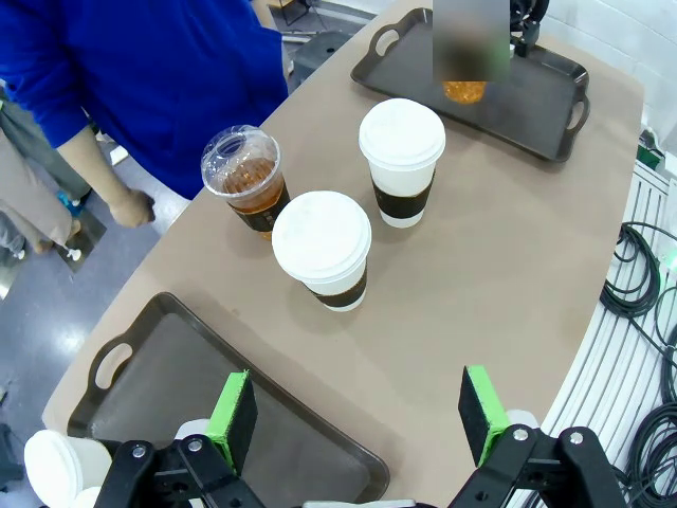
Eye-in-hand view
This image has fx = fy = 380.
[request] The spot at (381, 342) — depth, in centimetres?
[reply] ~45.7 centimetres.
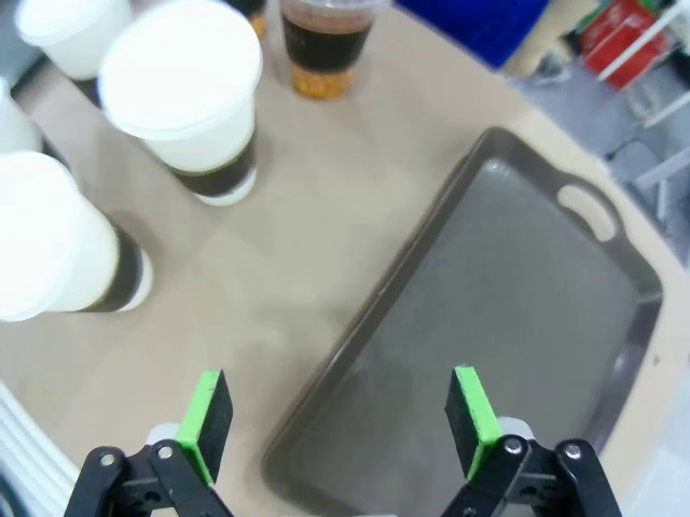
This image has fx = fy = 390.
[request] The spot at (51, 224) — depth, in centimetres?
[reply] ~14.5 centimetres.
